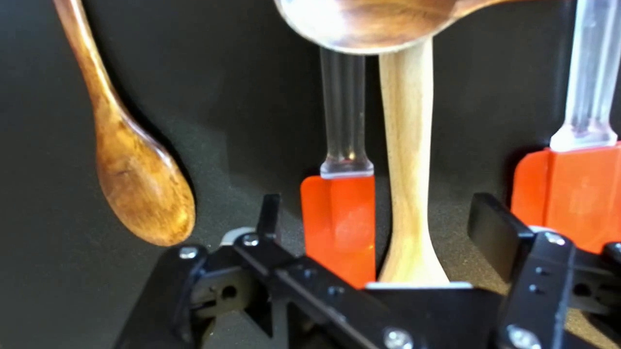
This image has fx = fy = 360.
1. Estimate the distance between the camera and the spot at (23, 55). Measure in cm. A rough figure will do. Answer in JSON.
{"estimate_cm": 16}
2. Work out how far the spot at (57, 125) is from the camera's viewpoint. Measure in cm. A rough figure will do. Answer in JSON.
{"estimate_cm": 17}
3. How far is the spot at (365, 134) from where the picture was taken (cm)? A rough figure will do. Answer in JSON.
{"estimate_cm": 17}
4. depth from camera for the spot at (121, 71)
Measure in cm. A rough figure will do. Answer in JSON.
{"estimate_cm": 16}
